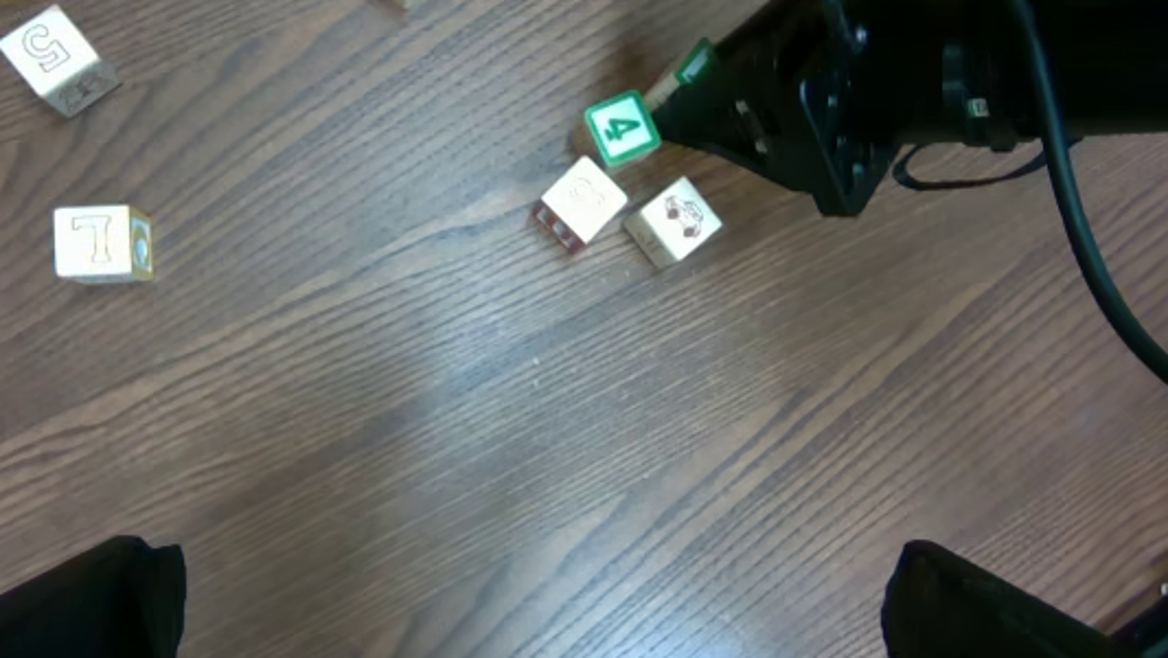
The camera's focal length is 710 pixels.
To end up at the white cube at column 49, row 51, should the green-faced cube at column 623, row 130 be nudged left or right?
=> left
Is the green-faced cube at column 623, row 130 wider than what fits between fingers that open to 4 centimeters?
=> nope
